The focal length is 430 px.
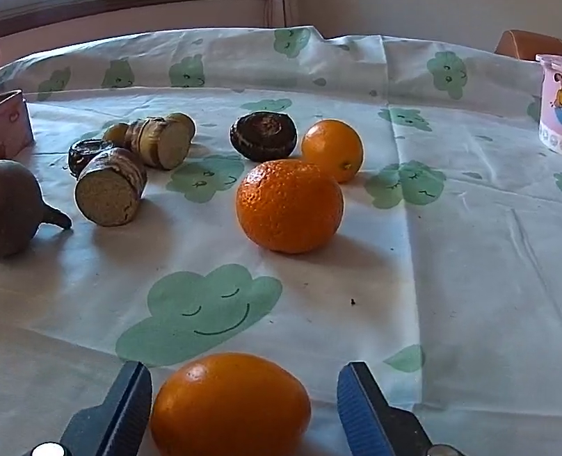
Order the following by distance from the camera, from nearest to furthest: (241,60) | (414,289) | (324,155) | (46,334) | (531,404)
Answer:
(531,404) → (46,334) → (414,289) → (324,155) → (241,60)

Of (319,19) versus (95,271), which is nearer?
(95,271)

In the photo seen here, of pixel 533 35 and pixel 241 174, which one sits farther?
pixel 533 35

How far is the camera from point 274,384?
9.5 cm

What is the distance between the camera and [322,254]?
0.184 m

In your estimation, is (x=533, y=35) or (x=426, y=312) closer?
(x=426, y=312)

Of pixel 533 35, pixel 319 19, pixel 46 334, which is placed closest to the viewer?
pixel 46 334

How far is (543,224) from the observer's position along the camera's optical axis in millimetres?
213

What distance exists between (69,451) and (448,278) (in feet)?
0.503

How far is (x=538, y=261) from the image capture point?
182 mm

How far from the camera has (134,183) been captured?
200mm

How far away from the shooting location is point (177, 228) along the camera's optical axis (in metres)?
0.201

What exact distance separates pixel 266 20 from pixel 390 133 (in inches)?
89.36

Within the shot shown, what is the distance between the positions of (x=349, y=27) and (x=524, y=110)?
225.9cm

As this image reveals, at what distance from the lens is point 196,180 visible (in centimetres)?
24.8

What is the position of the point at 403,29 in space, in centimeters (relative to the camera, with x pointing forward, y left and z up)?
(224.9, -73.2, 116.9)

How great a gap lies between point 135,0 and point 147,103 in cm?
140.8

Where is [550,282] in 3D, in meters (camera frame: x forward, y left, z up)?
(0.167, -0.125, -0.022)

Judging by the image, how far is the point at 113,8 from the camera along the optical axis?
1.403 meters

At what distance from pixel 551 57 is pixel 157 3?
168.5cm

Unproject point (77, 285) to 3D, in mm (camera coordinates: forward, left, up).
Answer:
(162, 84, -23)

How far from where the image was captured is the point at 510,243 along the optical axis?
194 mm

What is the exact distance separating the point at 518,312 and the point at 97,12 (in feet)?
5.422
